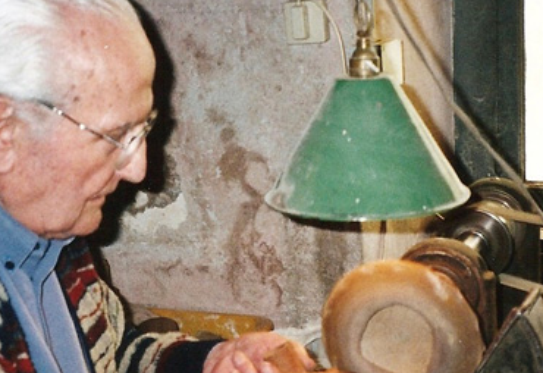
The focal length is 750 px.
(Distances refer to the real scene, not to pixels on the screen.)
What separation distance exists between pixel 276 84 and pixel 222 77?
0.20m

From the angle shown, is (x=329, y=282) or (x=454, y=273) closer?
(x=454, y=273)

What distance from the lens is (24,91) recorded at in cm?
135

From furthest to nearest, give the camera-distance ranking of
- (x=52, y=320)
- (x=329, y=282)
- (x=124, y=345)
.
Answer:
(x=329, y=282), (x=124, y=345), (x=52, y=320)

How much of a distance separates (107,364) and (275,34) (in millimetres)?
1175

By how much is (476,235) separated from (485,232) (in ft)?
0.09

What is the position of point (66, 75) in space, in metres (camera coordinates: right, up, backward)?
(-0.37, 0.20, -1.37)

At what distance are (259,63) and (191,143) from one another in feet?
1.28

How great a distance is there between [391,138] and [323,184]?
142 mm

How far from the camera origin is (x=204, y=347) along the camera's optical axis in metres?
1.86

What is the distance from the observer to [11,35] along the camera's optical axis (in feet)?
4.38

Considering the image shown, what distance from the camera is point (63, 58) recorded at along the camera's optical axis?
53.4 inches

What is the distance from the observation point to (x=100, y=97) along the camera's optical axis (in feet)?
4.65

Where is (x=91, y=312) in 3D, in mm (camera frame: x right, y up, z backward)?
(-425, -296, -1750)

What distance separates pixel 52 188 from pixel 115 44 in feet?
1.01

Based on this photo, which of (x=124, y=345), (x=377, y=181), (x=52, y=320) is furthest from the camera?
(x=124, y=345)

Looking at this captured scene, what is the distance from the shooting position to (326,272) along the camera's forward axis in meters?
2.53

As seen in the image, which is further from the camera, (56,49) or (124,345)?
(124,345)

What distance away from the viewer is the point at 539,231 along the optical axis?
238cm

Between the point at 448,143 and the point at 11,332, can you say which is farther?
the point at 448,143

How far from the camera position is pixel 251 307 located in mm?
2703

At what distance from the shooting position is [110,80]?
142cm

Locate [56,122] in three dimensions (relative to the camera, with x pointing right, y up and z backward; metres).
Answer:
(-0.40, 0.12, -1.40)
